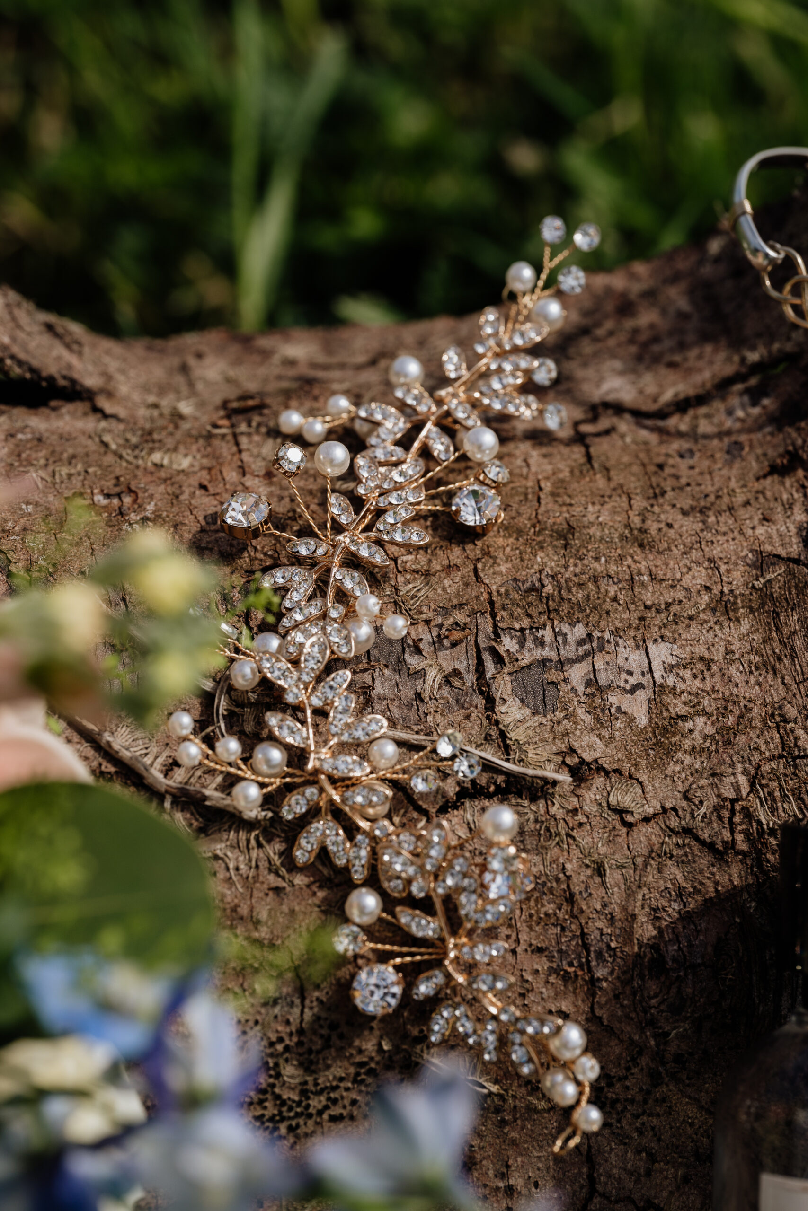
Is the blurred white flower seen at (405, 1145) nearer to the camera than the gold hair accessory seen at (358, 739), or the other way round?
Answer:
blurred white flower
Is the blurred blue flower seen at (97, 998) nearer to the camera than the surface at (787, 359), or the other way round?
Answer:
blurred blue flower seen at (97, 998)
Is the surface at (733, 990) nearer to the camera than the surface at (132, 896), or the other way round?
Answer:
surface at (132, 896)
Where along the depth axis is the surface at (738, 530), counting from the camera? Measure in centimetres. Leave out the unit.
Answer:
31.8
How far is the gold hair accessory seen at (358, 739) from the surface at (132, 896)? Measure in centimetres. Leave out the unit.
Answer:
8.1
